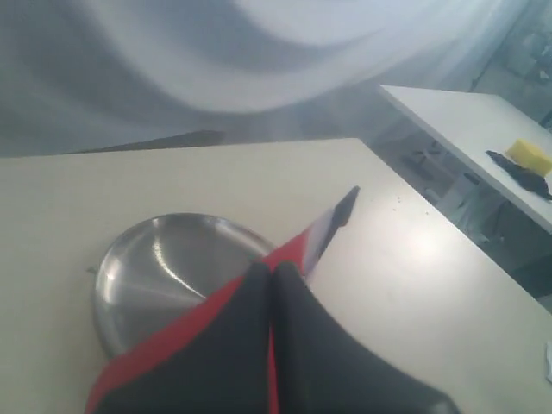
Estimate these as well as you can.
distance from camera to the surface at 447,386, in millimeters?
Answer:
574 millimeters
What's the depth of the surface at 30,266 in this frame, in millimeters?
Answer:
447 millimeters
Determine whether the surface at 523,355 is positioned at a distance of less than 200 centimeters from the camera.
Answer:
Yep
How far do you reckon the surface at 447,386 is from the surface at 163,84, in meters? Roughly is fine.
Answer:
0.91 meters
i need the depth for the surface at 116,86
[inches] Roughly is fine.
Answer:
40 inches
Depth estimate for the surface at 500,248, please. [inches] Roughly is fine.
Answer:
74 inches
